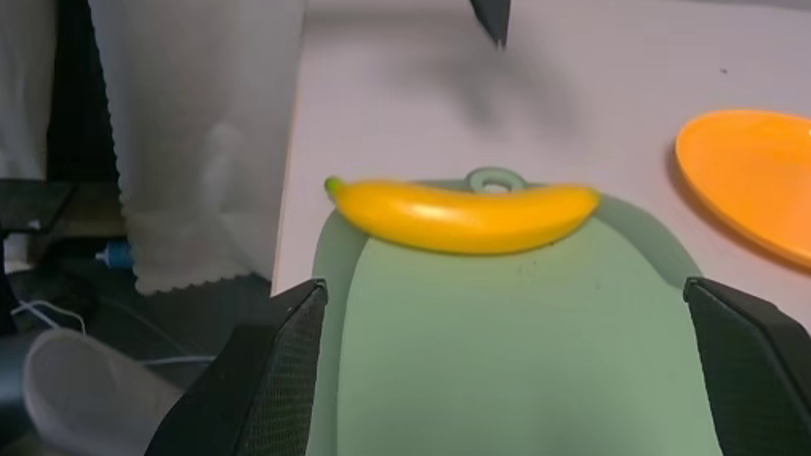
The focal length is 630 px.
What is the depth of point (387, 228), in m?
0.333
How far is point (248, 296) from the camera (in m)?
1.156
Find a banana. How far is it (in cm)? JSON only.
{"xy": [397, 212], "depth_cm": 33.2}
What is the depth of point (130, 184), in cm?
103.8
